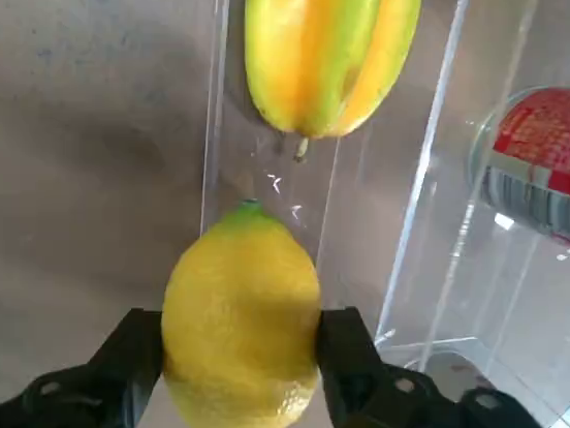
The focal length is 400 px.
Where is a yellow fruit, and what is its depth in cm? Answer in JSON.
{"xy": [327, 35], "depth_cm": 14.2}
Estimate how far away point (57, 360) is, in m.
0.227
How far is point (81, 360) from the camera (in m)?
0.231
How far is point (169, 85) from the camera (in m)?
0.191
